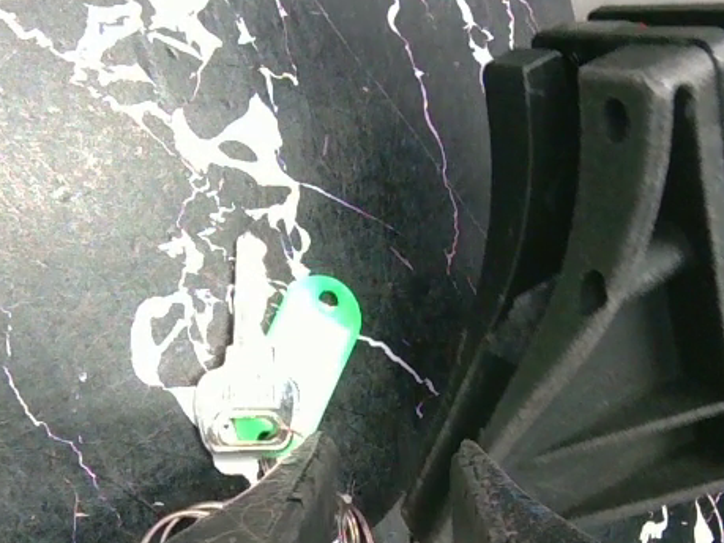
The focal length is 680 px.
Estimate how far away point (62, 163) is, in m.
0.141
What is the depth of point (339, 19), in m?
0.181
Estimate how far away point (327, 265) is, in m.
0.182
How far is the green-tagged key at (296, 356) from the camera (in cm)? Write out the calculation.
Actual size ≈ 2.0 cm
Opposite edges: (273, 346), (341, 375)
Size in pixels = √((341 - 273)² + (375 - 346)²) = 74 px
Depth = focal length × actual size / size in pixels = 680 × 2.0 / 74 = 18.4 cm
